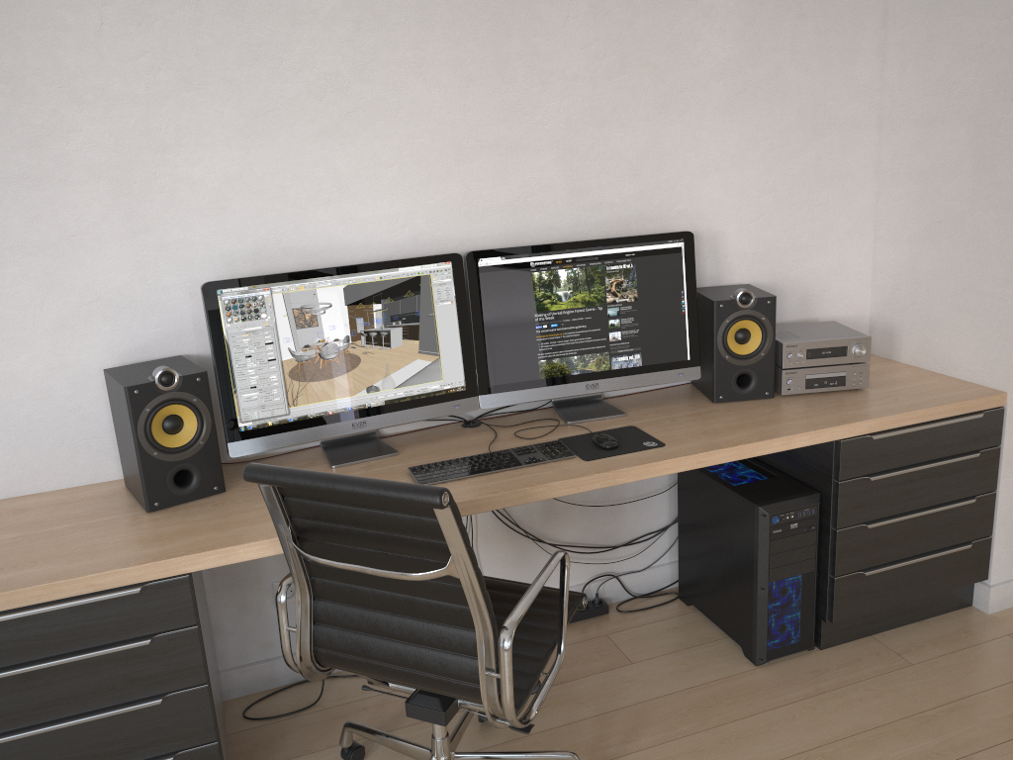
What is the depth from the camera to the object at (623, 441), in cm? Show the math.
Opposite edges: (560, 440), (663, 445)
Actual size across the view: about 29.2 cm
Size in the image = sqrt((663 - 560)^2 + (445 - 440)^2) = 103 px
Focal length: about 880 px
Depth = focal length * actual size / size in the image = 880 * 29.2 / 103 = 249.5 cm
